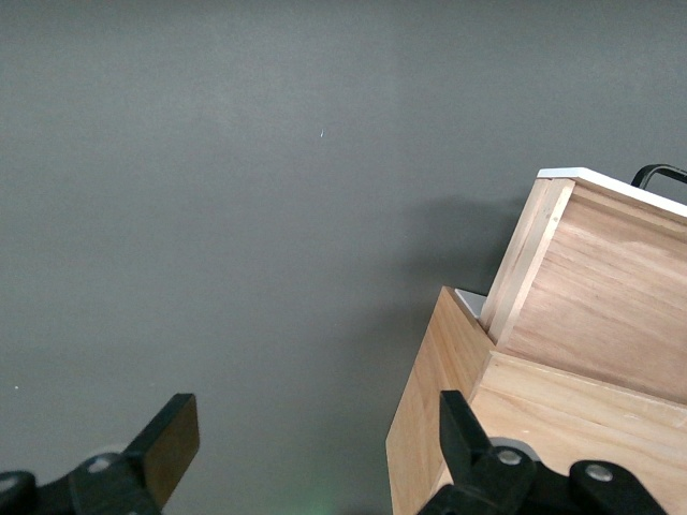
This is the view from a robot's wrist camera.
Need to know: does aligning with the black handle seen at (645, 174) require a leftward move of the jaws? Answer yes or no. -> no
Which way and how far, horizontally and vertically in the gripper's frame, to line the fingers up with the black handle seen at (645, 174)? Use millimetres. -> right by 289 millimetres / up by 124 millimetres
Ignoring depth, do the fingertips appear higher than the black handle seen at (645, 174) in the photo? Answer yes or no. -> no
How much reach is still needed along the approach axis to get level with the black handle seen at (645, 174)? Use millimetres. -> ~233 millimetres
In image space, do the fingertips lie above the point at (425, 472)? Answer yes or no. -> yes
